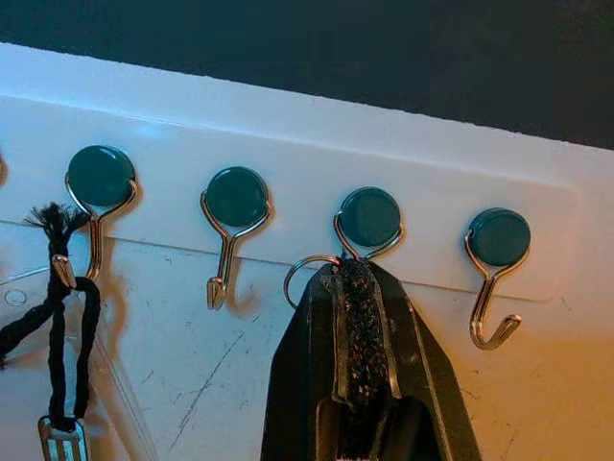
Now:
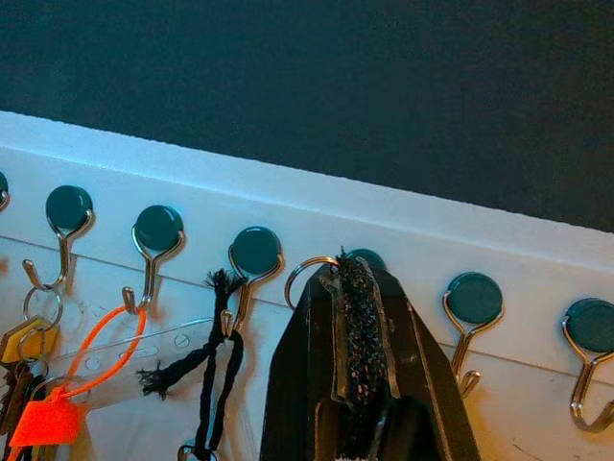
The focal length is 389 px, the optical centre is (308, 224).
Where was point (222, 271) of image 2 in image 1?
[54, 207]
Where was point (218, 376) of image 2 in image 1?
[71, 335]
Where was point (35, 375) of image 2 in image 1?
out of view
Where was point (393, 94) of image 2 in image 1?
out of view
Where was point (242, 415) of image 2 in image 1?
[110, 373]
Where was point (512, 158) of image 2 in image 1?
[416, 44]
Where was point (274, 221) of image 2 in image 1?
[123, 137]
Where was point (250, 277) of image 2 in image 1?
[98, 211]
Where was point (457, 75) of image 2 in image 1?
out of view
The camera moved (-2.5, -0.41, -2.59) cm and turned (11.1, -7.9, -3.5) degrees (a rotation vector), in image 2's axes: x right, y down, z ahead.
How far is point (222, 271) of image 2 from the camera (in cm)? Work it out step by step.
Match in image 1: (54, 207)
Lens distortion: small
Without the rotation = (54, 207) rotated by (-11.1, 7.9, 3.5) degrees = (122, 268)
Shift in x = 122 - 222 = -100 px
Pixels from centre = 122 - 308 = -186 px
Depth = (focal length · move right - pixels from centre · move ahead) / shift = (389 · (-2.5) - (-186) · (-2.59)) / (-100) = (-972.5 - 481.74) / (-100) = -1454.24 / (-100) = 14.5 cm
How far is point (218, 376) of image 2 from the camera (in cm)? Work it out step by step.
Match in image 1: (71, 335)
Lens distortion: small
Without the rotation = (71, 335) rotated by (-11.1, 7.9, 3.5) degrees = (117, 397)
Shift in x = 117 - 218 = -101 px
Pixels from centre = 117 - 308 = -191 px
Depth = (focal length · move right - pixels from centre · move ahead) / shift = (389 · (-2.5) - (-191) · (-2.59)) / (-101) = (-972.5 - 494.69) / (-101) = -1467.19 / (-101) = 14.5 cm
